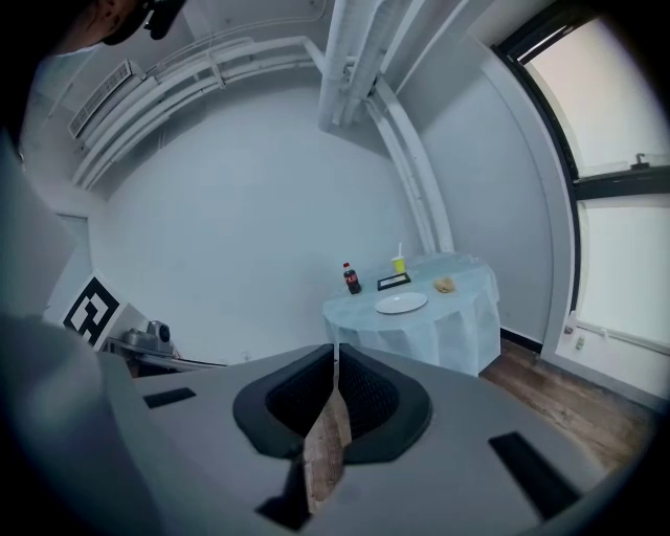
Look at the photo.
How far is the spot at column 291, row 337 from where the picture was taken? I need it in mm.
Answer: 1243 mm
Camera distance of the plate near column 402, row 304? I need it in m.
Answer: 0.507 m
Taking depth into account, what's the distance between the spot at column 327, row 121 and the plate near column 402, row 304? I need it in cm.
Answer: 149.3 cm
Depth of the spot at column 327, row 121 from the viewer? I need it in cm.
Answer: 105.4 cm
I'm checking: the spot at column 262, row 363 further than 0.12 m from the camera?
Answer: no
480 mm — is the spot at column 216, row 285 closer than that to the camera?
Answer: no
